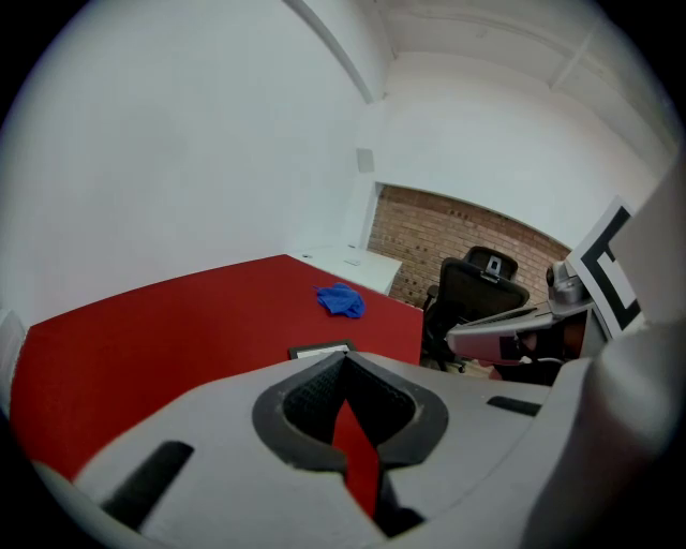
the point at (214, 196) distance from lens:
19.0 inches
the point at (298, 388) vs the point at (205, 286) nearer camera:
the point at (298, 388)
dist the point at (267, 239) to the point at (219, 163):
16.4 inches
